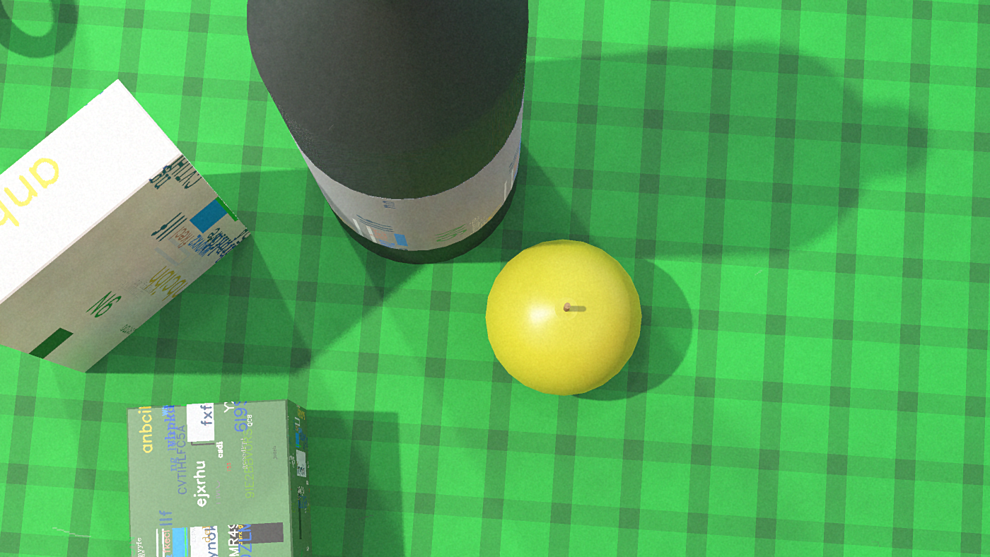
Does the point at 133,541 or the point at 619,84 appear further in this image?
the point at 619,84

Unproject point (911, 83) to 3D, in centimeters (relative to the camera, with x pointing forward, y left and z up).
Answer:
(75.5, -18.8, 8.8)

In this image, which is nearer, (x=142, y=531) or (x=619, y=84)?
(x=142, y=531)

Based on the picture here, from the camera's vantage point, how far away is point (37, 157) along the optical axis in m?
0.58

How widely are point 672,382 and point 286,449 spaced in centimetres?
17.9

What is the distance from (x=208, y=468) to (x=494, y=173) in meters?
0.17

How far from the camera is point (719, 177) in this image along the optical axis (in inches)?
29.50

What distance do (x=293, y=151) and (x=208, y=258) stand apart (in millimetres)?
64

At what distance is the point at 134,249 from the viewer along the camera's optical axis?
635 mm

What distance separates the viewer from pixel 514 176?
0.70m

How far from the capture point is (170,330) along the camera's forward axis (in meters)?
0.74

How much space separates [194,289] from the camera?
2.434 feet

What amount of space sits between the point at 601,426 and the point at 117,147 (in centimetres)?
26.0

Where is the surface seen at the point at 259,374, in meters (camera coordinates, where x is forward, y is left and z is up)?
(0.737, 0.104, -0.043)

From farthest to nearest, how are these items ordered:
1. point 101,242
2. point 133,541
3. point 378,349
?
point 378,349 → point 133,541 → point 101,242

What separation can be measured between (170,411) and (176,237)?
2.74 inches

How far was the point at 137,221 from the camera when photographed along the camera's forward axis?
23.94 inches

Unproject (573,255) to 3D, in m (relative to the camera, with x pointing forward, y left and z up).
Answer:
(0.691, -0.033, 0.010)

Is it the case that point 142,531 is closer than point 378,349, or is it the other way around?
point 142,531

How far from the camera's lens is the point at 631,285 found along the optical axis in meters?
0.70

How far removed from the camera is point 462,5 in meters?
0.48

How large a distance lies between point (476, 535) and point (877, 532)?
6.86 inches

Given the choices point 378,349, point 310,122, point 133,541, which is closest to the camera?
point 310,122
